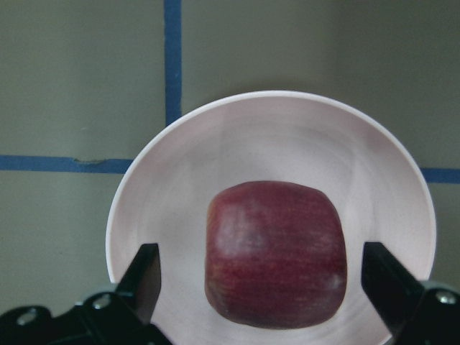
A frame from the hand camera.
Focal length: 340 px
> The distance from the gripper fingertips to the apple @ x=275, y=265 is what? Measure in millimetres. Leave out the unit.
18
